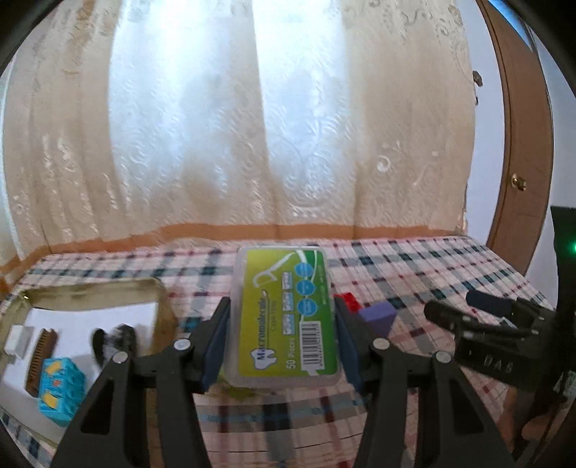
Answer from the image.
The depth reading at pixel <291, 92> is 27.9 cm.
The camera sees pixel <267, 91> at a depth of 28.2 cm.
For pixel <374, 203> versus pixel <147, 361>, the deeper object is pixel <374, 203>.
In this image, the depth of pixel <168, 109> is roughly 28.9 cm.
